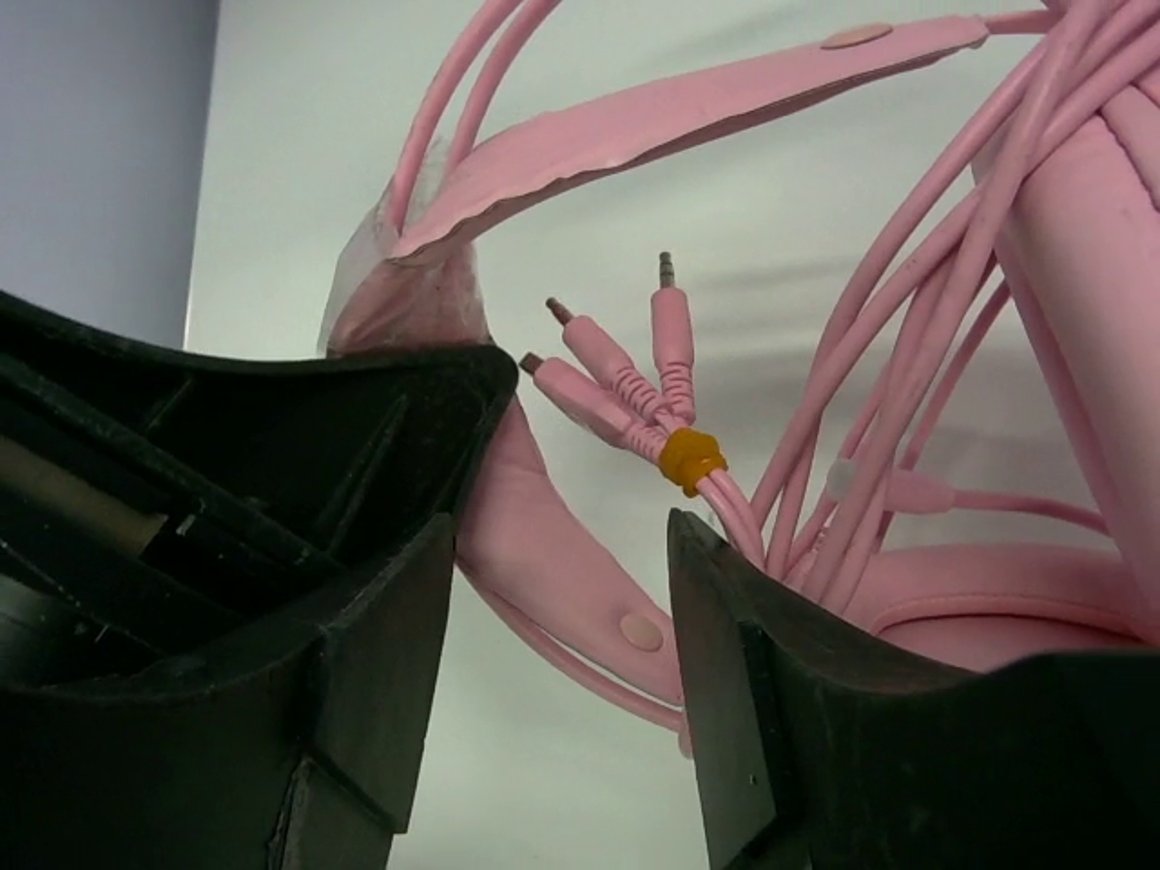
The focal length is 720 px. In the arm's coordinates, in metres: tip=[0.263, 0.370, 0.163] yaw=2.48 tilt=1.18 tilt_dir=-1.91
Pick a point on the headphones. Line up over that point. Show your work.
Headphones: pixel (408, 294)
Going straight down, the gripper lands at: (596, 535)
Offset right in the image: about -0.019 m
Offset up in the image: about 0.050 m
Image right, in the arm's axes = (cos(yaw), sin(yaw)) = (cos(2.48), sin(2.48)) = (-0.789, 0.614)
Image up, in the arm's axes = (-sin(yaw), cos(yaw)) = (-0.614, -0.789)
Move = offset right * image right + offset up * image up = -0.019 * (-0.789, 0.614) + 0.050 * (-0.614, -0.789) = (-0.016, -0.051) m
New position = tip + move = (0.263, 0.370) + (-0.016, -0.051) = (0.247, 0.319) m
Length of the move = sqrt((-0.016)^2 + (-0.051)^2) = 0.053 m
Already lined up (within 0.02 m)? 0.053 >= 0.02, so no
